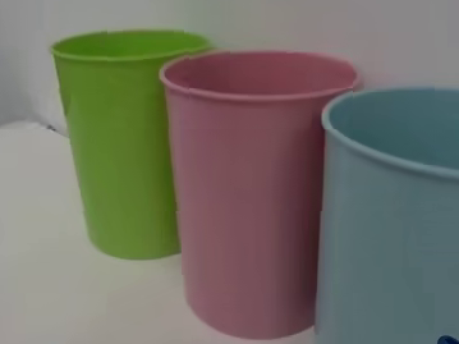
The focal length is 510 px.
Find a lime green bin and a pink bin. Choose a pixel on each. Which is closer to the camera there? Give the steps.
Lime green bin: at (113, 101), depth ≈ 47.2 cm
Pink bin: at (247, 152), depth ≈ 36.4 cm
Depths: 36.4 < 47.2
Closer: pink bin
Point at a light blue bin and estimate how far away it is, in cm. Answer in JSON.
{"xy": [420, 218], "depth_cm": 25.3}
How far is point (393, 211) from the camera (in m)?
0.261
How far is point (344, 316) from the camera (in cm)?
32.2
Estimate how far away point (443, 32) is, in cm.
38.4
